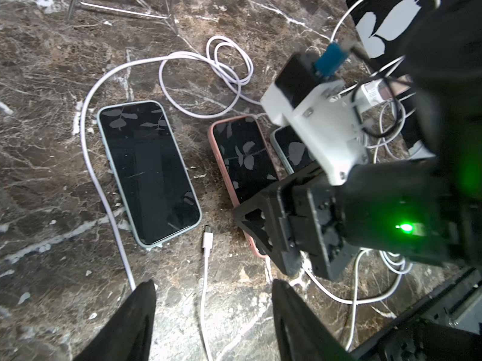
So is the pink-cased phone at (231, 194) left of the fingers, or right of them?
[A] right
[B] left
A
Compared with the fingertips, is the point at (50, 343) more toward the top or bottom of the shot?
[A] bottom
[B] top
A
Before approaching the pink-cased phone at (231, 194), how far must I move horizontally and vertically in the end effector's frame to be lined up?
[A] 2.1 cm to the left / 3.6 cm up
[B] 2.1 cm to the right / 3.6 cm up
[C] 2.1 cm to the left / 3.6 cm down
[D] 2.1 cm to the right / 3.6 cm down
D
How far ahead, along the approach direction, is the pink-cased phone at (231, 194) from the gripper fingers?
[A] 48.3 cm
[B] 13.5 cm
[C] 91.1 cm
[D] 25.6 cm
B
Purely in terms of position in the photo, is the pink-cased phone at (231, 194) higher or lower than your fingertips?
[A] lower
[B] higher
B
